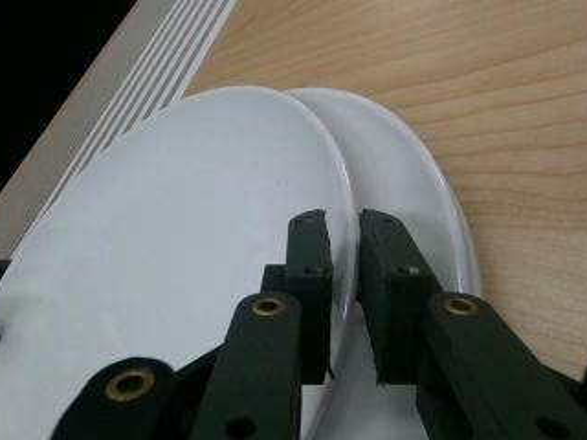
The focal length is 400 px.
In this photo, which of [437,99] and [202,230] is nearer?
[437,99]

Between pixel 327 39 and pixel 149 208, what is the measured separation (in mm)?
135

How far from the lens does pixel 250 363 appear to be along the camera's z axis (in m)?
0.06

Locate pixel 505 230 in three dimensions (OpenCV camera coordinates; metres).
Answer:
(0.062, 0.003, 0.114)

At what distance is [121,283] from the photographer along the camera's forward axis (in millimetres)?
198

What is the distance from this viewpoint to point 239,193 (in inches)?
6.99

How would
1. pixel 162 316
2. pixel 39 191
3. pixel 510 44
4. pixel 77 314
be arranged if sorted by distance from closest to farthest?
1. pixel 510 44
2. pixel 162 316
3. pixel 77 314
4. pixel 39 191

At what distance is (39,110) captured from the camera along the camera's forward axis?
0.95 metres

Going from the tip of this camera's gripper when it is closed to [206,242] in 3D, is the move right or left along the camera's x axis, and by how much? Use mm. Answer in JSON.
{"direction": "left", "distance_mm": 52}

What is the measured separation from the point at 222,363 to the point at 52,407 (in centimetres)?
15.3

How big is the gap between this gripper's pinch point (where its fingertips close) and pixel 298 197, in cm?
4.2

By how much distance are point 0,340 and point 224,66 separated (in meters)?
0.21

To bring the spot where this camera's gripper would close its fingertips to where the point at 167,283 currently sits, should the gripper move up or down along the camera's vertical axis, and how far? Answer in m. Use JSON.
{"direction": "down", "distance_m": 0.020}

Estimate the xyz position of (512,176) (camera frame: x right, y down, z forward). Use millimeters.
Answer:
(68, -13, 121)

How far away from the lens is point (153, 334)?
0.17 meters

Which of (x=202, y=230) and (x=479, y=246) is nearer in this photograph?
(x=479, y=246)

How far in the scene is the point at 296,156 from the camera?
0.15 m

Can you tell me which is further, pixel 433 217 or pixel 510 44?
pixel 510 44

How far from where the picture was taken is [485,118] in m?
0.14

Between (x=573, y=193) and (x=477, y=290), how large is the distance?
0.04 m

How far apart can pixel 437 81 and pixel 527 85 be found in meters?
0.04

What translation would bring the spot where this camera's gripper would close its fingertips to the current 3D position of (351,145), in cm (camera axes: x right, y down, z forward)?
(0.6, -3.3, 2.1)

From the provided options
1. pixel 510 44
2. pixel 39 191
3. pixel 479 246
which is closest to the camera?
pixel 479 246

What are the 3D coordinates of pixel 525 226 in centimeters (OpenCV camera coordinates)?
(6.7, 0.2, 11.1)

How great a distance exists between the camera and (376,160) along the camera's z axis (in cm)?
12.2

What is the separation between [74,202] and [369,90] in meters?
0.17

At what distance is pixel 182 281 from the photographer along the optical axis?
17.9 cm
